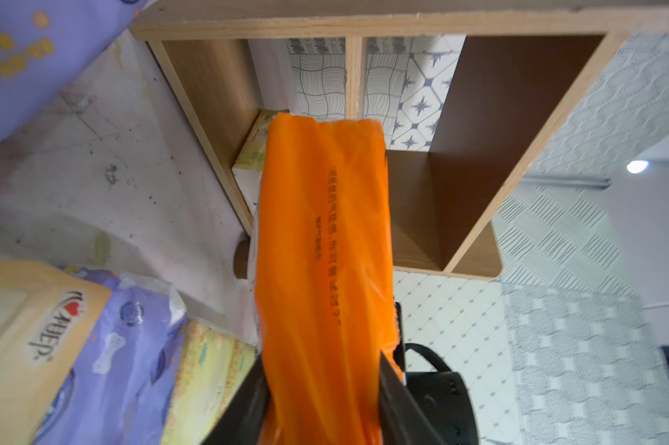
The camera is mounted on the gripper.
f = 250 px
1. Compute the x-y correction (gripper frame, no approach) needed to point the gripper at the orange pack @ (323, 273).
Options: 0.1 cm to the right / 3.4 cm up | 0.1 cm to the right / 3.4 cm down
0.1 cm to the right / 3.4 cm up
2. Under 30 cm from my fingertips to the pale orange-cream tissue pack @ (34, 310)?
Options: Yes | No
Yes
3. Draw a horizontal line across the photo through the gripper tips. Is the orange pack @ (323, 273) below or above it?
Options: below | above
above
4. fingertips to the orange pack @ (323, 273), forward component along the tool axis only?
0.6 cm
